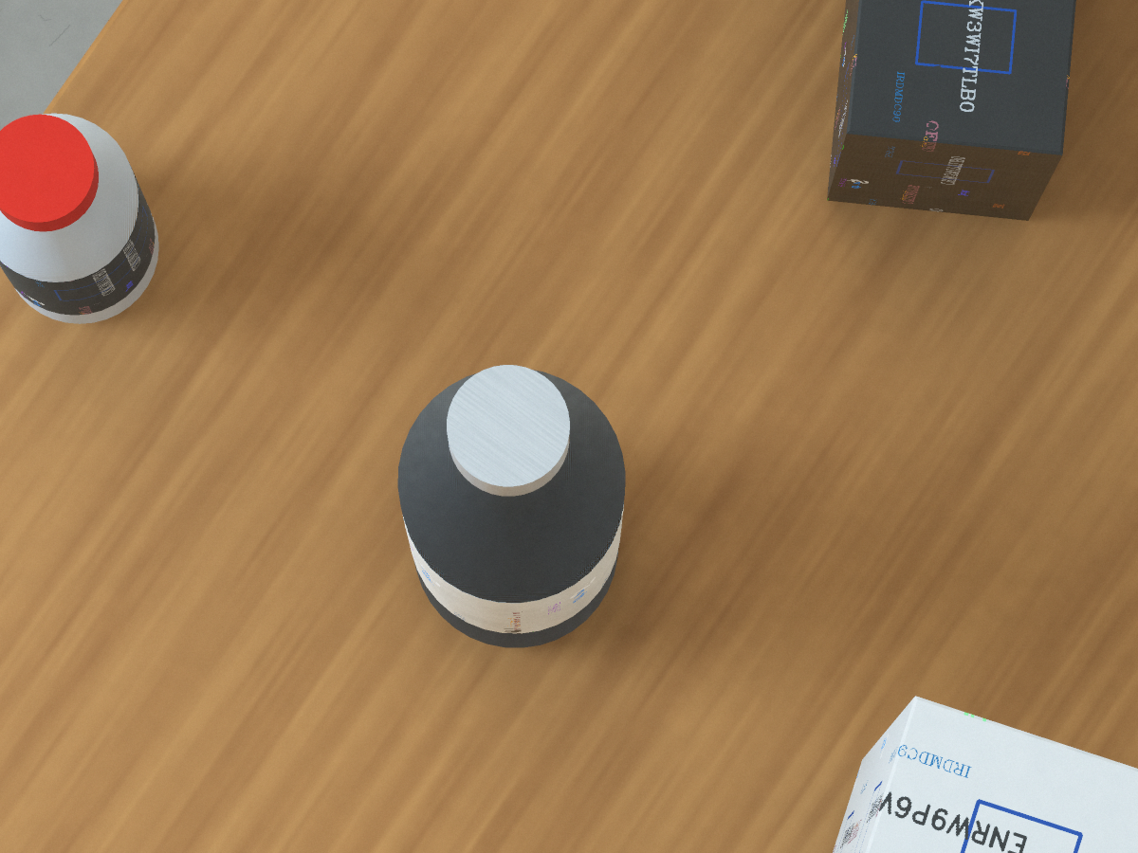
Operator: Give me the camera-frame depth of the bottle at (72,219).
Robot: 1.24 meters
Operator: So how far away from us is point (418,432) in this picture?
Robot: 1.19 meters
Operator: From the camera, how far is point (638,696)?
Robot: 1.33 meters
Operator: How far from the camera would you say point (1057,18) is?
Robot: 1.26 meters
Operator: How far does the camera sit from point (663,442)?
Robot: 1.34 meters
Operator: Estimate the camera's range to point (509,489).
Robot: 1.11 meters
